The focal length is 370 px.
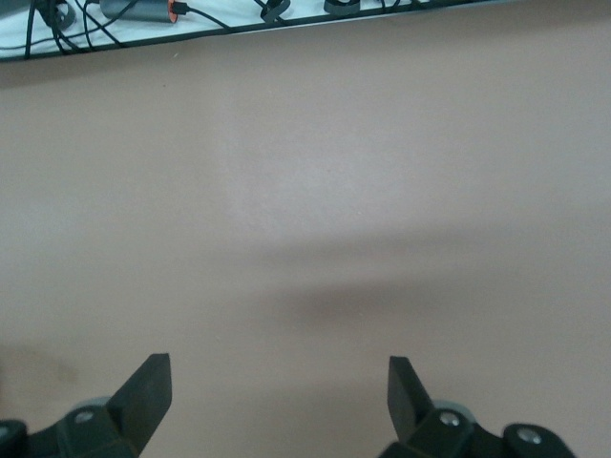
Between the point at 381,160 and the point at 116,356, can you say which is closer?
the point at 381,160

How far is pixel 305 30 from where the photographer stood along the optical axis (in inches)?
19.10

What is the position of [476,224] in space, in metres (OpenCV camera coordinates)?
(0.223, -0.008, 0.486)

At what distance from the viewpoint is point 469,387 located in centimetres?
50.0

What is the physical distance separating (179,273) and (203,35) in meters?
0.33

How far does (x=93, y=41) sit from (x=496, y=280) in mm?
630

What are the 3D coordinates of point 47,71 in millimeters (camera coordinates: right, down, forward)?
(-366, -224, 514)

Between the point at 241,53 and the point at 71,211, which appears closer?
the point at 241,53

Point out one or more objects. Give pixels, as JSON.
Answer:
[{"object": "cables", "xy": [116, 17]}]

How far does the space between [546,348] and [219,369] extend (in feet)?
1.47

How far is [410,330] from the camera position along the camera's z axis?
0.50 meters

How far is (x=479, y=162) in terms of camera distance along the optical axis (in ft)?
1.58

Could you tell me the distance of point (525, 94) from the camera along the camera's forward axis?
0.47 metres

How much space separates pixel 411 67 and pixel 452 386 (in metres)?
0.43

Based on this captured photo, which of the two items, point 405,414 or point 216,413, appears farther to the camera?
point 216,413

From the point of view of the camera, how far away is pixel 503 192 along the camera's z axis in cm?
48.1

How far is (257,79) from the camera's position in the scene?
494 millimetres

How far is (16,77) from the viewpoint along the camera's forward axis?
51.8cm
